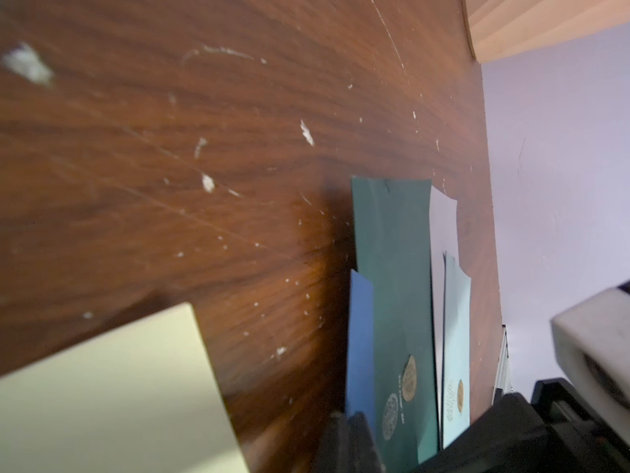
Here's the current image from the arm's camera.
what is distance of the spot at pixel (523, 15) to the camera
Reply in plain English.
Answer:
The estimated depth of the spot at pixel (523, 15) from the camera is 35 cm.
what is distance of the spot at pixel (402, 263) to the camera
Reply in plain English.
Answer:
The estimated depth of the spot at pixel (402, 263) from the camera is 15 cm.
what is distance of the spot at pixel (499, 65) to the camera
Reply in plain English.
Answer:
The estimated depth of the spot at pixel (499, 65) from the camera is 51 cm.
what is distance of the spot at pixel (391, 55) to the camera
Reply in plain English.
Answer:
The estimated depth of the spot at pixel (391, 55) from the camera is 18 cm.
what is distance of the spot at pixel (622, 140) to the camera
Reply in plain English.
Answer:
The estimated depth of the spot at pixel (622, 140) from the camera is 43 cm.
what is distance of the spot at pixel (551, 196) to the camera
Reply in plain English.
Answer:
The estimated depth of the spot at pixel (551, 196) from the camera is 49 cm.
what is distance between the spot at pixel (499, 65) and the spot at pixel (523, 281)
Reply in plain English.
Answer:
The distance separating the spot at pixel (499, 65) and the spot at pixel (523, 281) is roughly 39 cm.
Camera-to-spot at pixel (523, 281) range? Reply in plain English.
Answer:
The spot at pixel (523, 281) has a depth from the camera of 54 cm.
